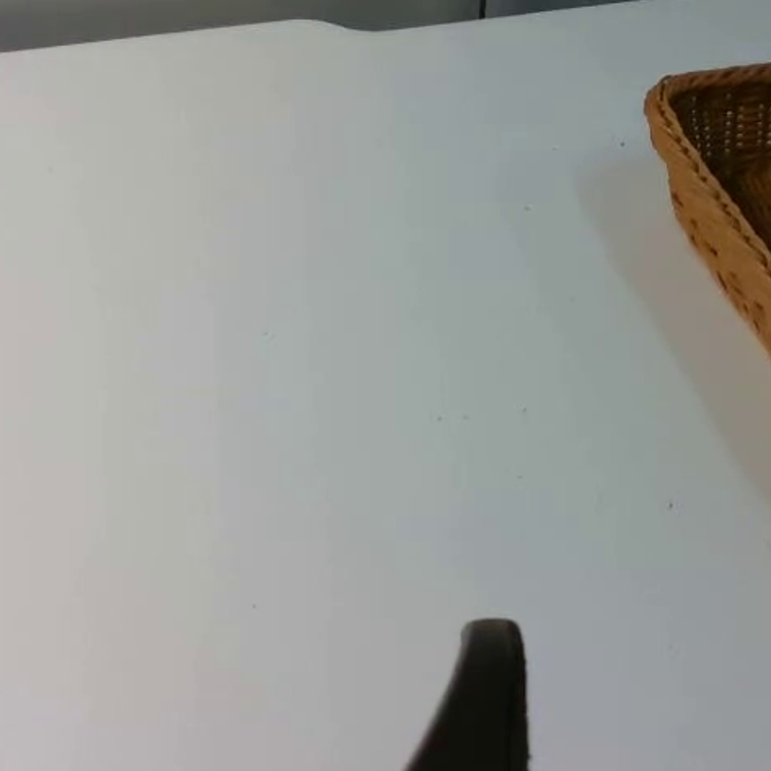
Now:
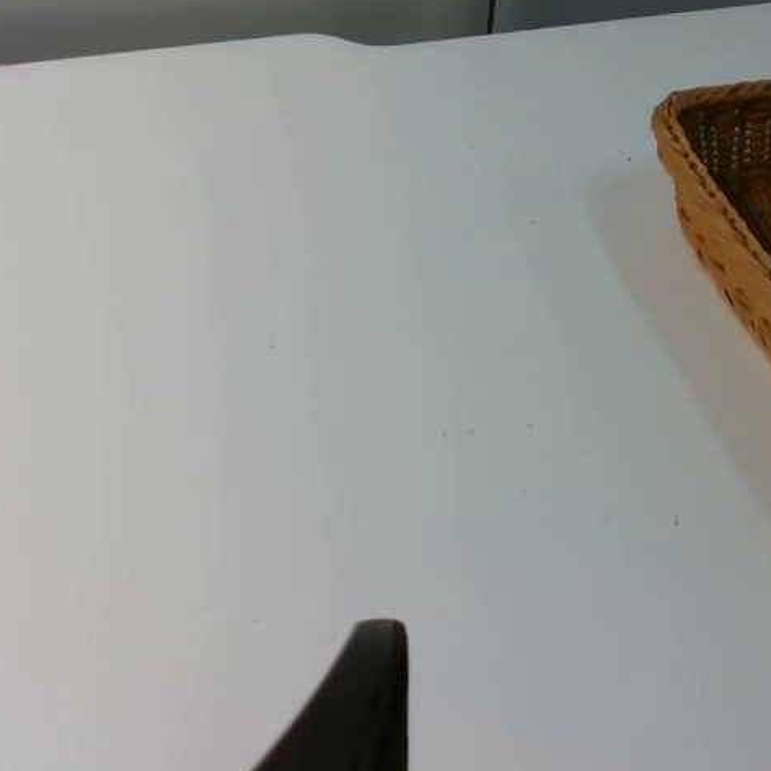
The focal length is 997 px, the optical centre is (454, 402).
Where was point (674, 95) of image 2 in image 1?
[666, 79]
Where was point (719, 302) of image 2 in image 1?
[713, 287]
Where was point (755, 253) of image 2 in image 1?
[747, 238]
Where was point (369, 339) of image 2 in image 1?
[364, 327]
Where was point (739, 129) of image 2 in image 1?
[731, 113]
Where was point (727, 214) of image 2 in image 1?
[720, 199]
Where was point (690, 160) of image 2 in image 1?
[683, 145]
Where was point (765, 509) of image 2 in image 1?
[759, 492]
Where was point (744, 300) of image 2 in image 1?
[736, 285]
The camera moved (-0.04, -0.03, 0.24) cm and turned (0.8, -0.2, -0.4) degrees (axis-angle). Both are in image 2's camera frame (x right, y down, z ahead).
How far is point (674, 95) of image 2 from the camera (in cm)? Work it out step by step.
Match in image 1: (666, 79)
Lens distortion: small
Without the rotation = (666, 79) rotated by (-0.8, 0.2, 0.4) degrees = (671, 96)
Shift in x = 671 - 674 = -3 px, too small to triangulate
Estimated depth: about 59.5 cm
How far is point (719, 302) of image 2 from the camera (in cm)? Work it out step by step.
Match in image 1: (713, 287)
Lens distortion: small
Without the rotation = (713, 287) rotated by (-0.8, 0.2, 0.4) degrees = (717, 303)
Shift in x = 717 - 719 = -2 px, too small to triangulate
Estimated depth: about 58.3 cm
